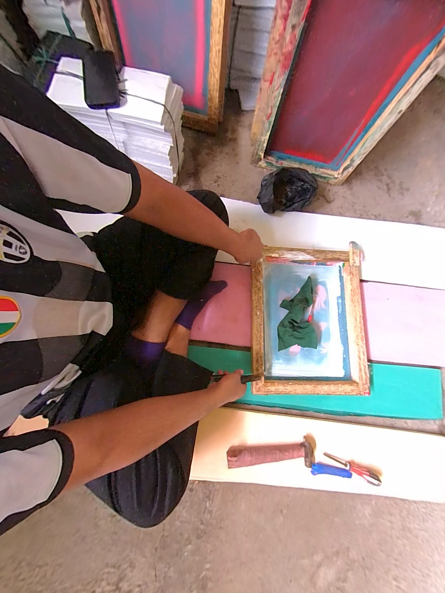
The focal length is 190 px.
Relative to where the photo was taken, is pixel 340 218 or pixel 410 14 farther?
pixel 340 218

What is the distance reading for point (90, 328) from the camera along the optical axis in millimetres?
391

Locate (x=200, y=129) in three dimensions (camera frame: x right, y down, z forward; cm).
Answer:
(-8.5, -64.0, 74.6)

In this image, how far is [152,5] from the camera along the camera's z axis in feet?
1.838

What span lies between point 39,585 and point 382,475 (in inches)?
38.54

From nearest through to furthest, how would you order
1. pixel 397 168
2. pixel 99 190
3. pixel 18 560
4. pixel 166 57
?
pixel 99 190
pixel 18 560
pixel 166 57
pixel 397 168

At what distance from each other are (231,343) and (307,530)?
57.5cm

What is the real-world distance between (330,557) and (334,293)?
0.774m

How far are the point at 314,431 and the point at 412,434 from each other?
31.4 centimetres

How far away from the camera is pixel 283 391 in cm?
59.1

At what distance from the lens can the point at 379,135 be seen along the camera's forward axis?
563 millimetres

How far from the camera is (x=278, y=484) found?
1.908 ft

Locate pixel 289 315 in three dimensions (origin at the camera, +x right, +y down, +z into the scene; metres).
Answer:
(0.221, 0.062, 0.645)

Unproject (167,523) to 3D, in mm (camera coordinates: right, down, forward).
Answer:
(-155, 642, 549)

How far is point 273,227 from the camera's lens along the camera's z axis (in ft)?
2.326

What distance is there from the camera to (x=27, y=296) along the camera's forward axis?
0.276 metres

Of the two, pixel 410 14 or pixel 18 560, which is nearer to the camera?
pixel 410 14

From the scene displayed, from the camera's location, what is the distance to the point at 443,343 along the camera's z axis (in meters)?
0.673

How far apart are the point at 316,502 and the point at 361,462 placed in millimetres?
178

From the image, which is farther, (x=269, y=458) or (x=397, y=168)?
(x=397, y=168)

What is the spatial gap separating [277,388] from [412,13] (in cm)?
88.1

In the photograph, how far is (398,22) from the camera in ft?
1.293

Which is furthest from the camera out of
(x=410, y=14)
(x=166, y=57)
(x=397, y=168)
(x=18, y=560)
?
(x=397, y=168)
